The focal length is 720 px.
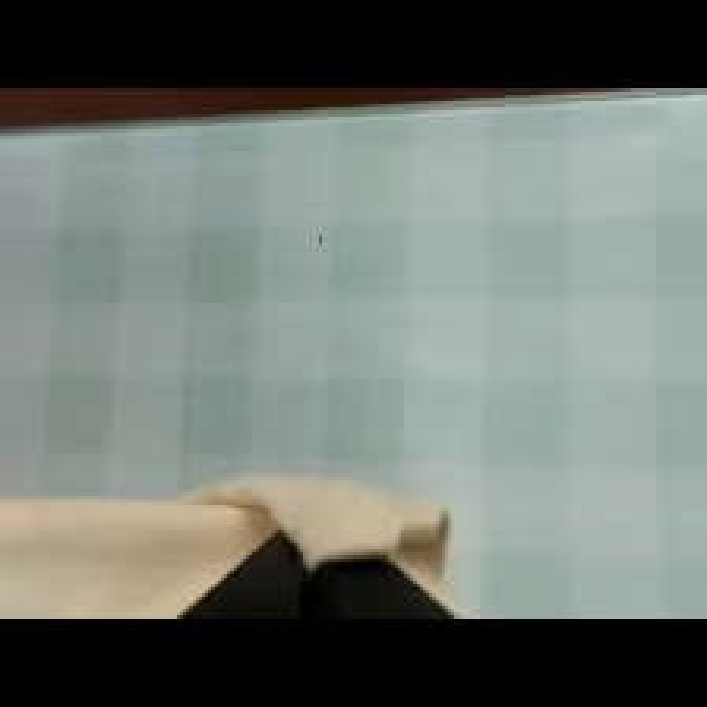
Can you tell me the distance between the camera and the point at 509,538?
33.8 cm

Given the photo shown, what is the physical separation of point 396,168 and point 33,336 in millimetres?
212

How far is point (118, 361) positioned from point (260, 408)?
3.24 inches

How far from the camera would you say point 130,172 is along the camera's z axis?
0.392 metres

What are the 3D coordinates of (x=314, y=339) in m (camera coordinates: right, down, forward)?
(0.004, -0.028, 0.366)

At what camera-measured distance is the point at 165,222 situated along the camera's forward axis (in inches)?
15.18

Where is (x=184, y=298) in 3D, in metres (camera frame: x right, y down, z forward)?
(-0.064, -0.050, 0.381)

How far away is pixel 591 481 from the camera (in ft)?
1.092

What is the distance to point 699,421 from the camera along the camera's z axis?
1.069 ft

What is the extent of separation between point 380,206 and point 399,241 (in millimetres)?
21

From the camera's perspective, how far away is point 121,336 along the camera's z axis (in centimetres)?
38.6

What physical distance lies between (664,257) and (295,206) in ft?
0.584

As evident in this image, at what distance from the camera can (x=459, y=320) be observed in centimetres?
35.2

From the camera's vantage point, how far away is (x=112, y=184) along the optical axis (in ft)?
1.288

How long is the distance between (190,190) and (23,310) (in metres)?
0.113

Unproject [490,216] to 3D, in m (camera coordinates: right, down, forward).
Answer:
(0.089, -0.087, 0.352)

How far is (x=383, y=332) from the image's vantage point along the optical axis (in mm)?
359

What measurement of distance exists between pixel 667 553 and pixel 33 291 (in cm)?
34.3
